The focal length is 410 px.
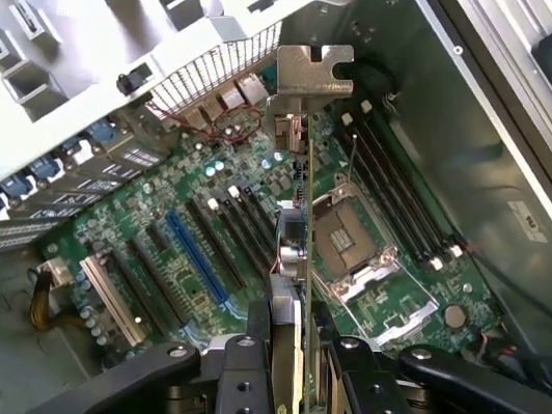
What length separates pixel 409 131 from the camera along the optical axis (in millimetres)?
365

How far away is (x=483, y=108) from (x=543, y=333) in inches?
8.45

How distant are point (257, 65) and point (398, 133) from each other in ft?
0.469

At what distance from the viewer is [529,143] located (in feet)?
0.746

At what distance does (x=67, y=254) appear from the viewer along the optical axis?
367 mm

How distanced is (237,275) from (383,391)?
0.286 metres

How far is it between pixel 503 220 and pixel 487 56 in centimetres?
12.4

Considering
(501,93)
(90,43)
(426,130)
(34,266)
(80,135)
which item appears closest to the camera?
(501,93)

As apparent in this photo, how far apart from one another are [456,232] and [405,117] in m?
0.116

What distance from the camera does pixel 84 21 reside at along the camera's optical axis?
38.2 cm

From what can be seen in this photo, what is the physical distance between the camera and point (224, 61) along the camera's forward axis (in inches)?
11.24

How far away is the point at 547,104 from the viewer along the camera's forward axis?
16.30 inches

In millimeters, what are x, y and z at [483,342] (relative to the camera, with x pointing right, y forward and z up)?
(179, 360, -118)

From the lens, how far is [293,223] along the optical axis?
0.160m

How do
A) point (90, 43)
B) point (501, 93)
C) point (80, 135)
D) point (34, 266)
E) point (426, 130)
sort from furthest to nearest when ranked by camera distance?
point (90, 43) → point (34, 266) → point (426, 130) → point (80, 135) → point (501, 93)

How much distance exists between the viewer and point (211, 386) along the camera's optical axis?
0.325ft

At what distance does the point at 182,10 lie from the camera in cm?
35.9

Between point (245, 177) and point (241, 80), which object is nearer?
point (241, 80)

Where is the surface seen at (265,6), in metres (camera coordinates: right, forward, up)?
(-0.007, 0.241, 0.120)

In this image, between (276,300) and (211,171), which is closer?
(276,300)

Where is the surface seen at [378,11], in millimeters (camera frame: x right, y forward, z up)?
(68, 271, 129)

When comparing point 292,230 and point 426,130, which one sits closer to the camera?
point 292,230

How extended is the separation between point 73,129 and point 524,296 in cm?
34.6
